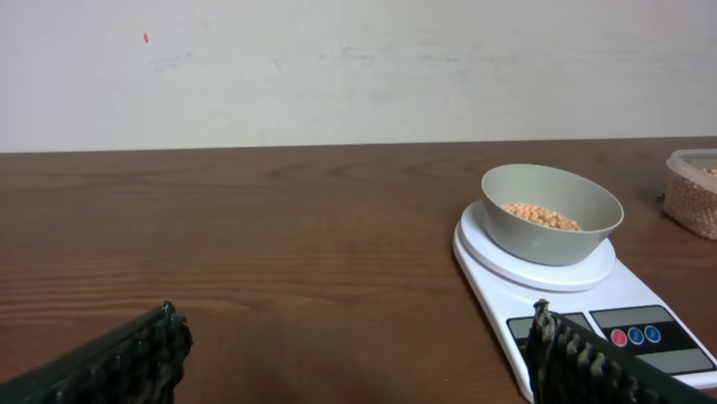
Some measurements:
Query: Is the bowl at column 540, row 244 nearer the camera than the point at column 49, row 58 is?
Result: Yes
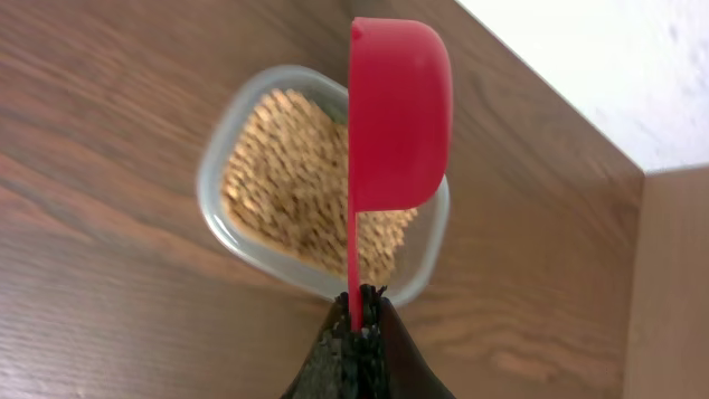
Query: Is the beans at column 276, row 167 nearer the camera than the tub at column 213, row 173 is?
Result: No
